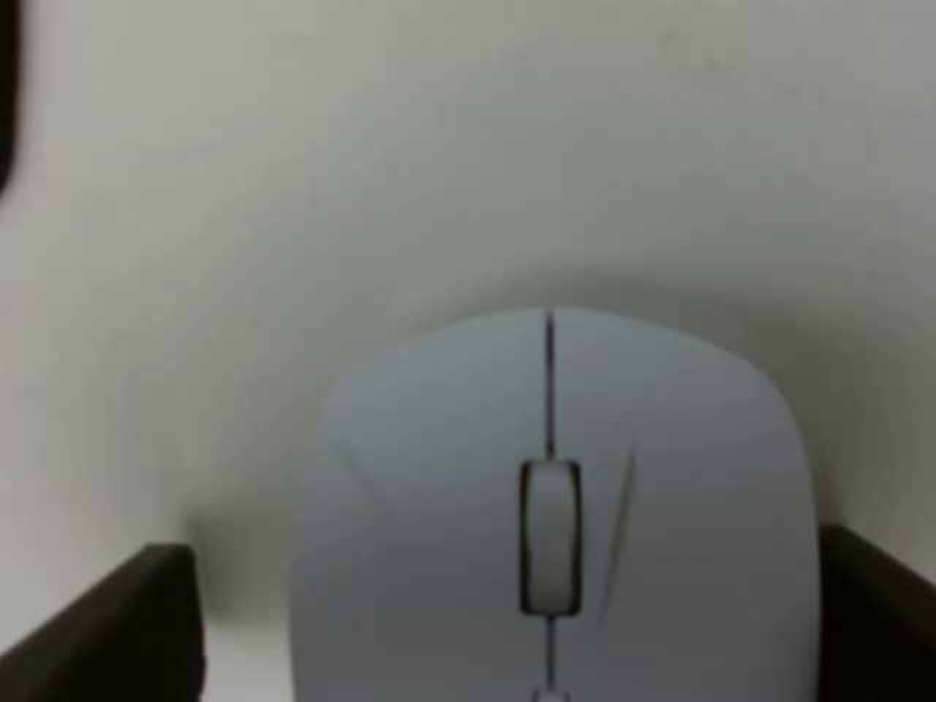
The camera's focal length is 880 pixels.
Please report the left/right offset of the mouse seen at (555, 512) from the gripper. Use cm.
right by 0.5 cm
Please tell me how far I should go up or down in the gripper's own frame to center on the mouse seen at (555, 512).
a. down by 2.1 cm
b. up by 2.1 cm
b. up by 2.1 cm
